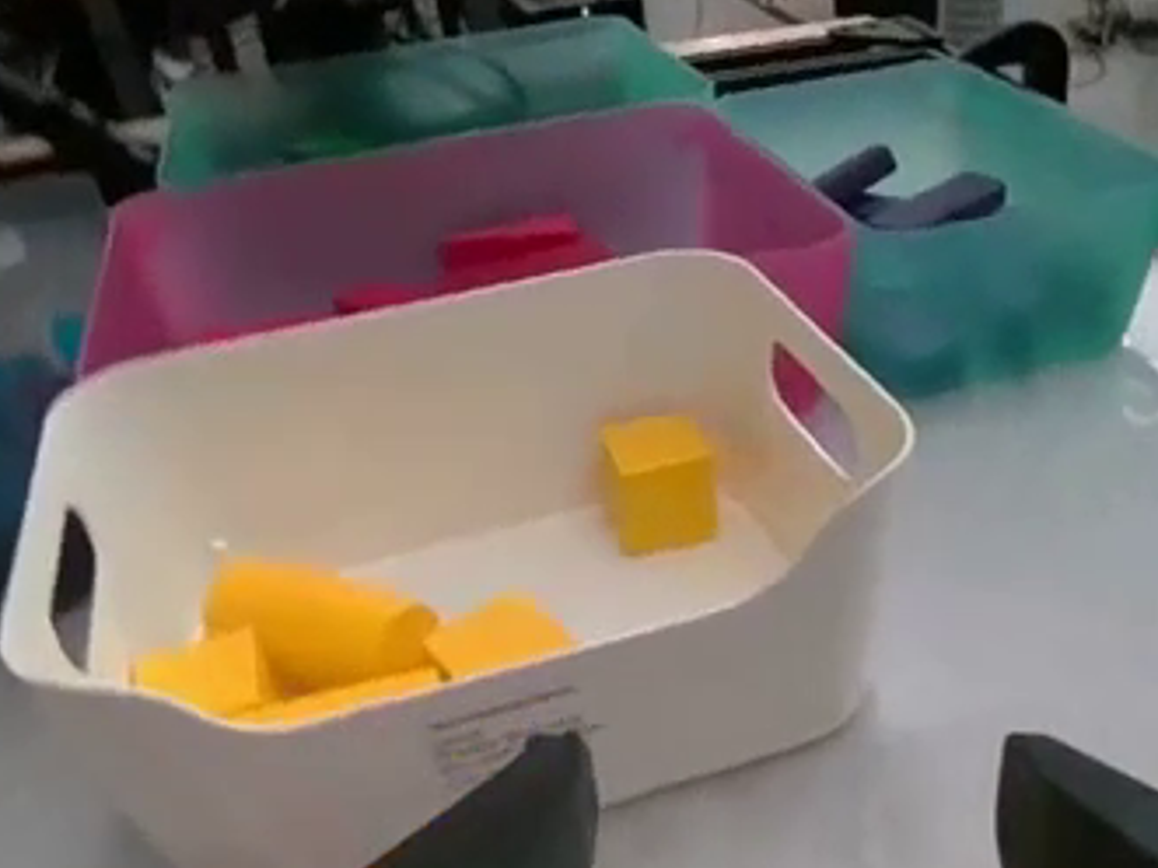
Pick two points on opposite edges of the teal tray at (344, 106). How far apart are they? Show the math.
Physical size ~ 26.1 cm
Edge pixels: (170, 137), (666, 52)
Apparent size = sqrt((666 - 170)**2 + (137 - 52)**2) = 503 px
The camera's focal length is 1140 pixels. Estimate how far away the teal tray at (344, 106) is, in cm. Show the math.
Depth = focal length * physical size / apparent size = 1140 * 26.1 / 503 = 59.2 cm
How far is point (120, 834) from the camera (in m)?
0.28
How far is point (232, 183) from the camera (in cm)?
47.4
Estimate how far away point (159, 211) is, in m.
0.47
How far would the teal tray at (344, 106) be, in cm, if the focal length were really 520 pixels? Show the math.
Depth = focal length * physical size / apparent size = 520 * 26.1 / 503 = 27.0 cm
